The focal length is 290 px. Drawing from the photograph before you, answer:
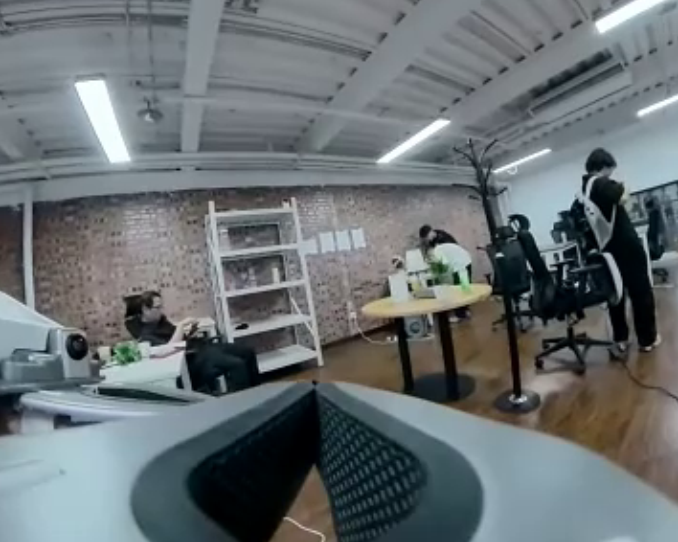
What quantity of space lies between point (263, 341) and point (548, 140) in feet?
18.523

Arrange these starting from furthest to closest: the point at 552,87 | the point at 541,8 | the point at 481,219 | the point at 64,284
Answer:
the point at 481,219
the point at 552,87
the point at 64,284
the point at 541,8

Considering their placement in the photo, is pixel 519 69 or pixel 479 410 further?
pixel 519 69

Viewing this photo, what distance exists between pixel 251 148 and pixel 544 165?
5005mm

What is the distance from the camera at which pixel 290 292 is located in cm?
382.9

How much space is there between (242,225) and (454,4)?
10.397 ft

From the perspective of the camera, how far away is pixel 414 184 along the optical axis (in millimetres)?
5176

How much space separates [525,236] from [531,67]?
2148 millimetres

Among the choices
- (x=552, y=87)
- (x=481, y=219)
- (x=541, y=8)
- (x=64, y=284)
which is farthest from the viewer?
(x=481, y=219)

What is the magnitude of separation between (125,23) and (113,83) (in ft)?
2.383

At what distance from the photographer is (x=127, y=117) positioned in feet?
7.763

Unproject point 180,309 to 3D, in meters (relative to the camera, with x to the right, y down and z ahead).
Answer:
(-1.870, 0.490, 3.182)

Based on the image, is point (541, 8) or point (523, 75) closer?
point (541, 8)

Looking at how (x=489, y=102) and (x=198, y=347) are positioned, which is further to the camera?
(x=489, y=102)

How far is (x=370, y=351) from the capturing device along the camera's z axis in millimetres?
3624

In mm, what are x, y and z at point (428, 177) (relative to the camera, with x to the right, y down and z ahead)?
(1688, -1731, 5134)

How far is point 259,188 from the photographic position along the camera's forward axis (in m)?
3.784

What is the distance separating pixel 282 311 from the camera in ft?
12.473

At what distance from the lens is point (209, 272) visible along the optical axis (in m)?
3.383

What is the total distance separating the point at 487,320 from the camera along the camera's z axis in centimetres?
383.4

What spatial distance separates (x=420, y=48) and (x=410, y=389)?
2.789 meters

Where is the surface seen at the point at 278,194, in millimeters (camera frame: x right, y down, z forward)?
(-850, -1076, 3917)

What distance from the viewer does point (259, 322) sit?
3.379m
